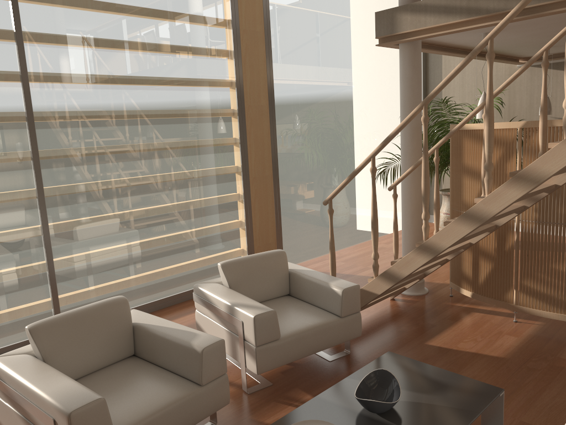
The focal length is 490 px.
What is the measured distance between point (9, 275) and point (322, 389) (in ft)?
8.53

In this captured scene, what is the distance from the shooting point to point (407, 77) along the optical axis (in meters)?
4.54

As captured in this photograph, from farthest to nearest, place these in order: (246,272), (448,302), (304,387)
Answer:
1. (448,302)
2. (246,272)
3. (304,387)

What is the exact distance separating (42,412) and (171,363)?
27.7 inches

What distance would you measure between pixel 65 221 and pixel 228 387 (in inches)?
89.0

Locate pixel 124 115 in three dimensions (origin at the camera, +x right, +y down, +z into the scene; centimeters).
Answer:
(-143, -87, 442)

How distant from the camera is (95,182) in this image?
4280 mm

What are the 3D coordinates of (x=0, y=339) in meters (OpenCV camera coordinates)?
(-2.23, 1.00, 3.87)

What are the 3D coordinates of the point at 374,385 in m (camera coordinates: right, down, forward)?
(0.47, 0.89, 2.53)

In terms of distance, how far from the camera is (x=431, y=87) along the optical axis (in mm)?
7937

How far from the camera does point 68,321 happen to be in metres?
2.69

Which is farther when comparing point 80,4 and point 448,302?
point 448,302

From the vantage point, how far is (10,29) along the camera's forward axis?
375 centimetres

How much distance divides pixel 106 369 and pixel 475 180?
323 cm

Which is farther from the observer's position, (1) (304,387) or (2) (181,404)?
(1) (304,387)

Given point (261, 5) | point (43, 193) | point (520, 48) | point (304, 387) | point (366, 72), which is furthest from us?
point (366, 72)

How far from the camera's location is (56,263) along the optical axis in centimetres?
410

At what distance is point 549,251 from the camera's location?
3.80 metres

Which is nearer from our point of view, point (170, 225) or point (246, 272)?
point (246, 272)

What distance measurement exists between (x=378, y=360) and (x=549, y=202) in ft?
6.35

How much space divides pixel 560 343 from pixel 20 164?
436cm

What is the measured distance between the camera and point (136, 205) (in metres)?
4.57

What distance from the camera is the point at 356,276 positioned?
5.53 m
